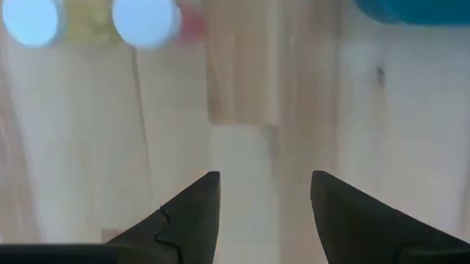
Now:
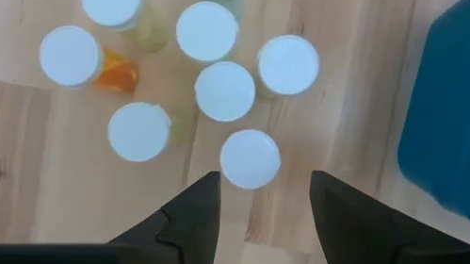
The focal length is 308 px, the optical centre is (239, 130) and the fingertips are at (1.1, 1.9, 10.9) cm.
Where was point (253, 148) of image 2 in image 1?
[146, 0]
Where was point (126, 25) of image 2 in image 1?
out of view
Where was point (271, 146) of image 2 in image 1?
out of view
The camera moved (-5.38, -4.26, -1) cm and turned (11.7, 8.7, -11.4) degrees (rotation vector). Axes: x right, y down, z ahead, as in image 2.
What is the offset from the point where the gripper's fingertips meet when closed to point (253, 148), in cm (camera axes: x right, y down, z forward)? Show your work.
In image 1: (146, 0)
Lens distortion: small
Corrected for the turn = (146, 0) rotated by (-11.7, -8.7, 11.4) degrees = (122, 45)
Parallax in x = 122 − 253 = -131 px
Pixels from centre = 122 − 239 = -117 px
Depth = (focal length × move right − pixels from centre × move ahead) ÷ parallax = (308 × (-5.38) − (-117) × (-1)) ÷ (-131) = (-1657.04 − 117) ÷ (-131) = -1774.04 ÷ (-131) = 13.5 cm
Right of the camera = (x − centre x) × depth ÷ focal length = (253 − 239) × 13.5 ÷ 308 = 0.6 cm
Down from the camera = (y − centre y) × depth ÷ focal length = (148 − 130) × 13.5 ÷ 308 = 0.8 cm
From the fingertips = (right, down, depth) − fingertips = (0.6, 0.8, 13.5) − (1.1, 1.9, 10.9) = (-0.5, -1.1, 2.6) cm
Would closing now pinch that exact spot? no
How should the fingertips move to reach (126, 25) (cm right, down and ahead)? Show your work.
In image 1: out of view, so can't triangulate
Depth by eye ≈ 13.7 cm
Right of the camera = (x − centre x) × depth ÷ focal length = (126 − 239) × 13.7 ÷ 308 = -5.0 cm
Down from the camera = (y − centre y) × depth ÷ focal length = (25 − 130) × 13.7 ÷ 308 = -4.7 cm
From the fingertips = (right, down, depth) − fingertips = (-5.0, -4.7, 13.7) − (1.1, 1.9, 10.9) = (-6.1, -6.6, 2.8) cm
Would closing now pinch that exact spot? no
